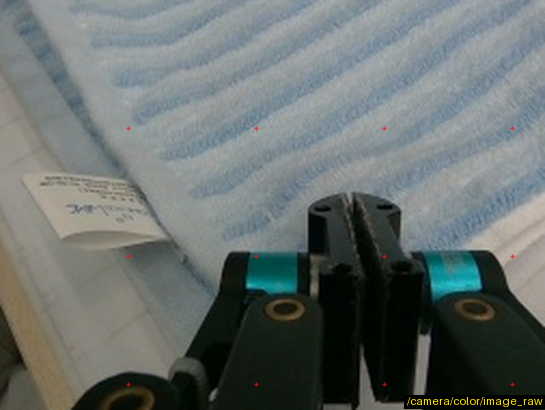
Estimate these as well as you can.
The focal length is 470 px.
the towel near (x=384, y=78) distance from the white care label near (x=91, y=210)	10.5 centimetres.
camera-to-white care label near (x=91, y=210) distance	14.0 centimetres.
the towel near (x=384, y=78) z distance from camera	16.2 centimetres.
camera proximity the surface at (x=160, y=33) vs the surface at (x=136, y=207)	The surface at (x=136, y=207).
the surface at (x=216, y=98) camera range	16.9 centimetres.
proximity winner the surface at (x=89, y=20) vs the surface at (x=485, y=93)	The surface at (x=485, y=93).
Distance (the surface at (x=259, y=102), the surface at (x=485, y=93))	7.7 centimetres.
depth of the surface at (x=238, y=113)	16.3 centimetres.
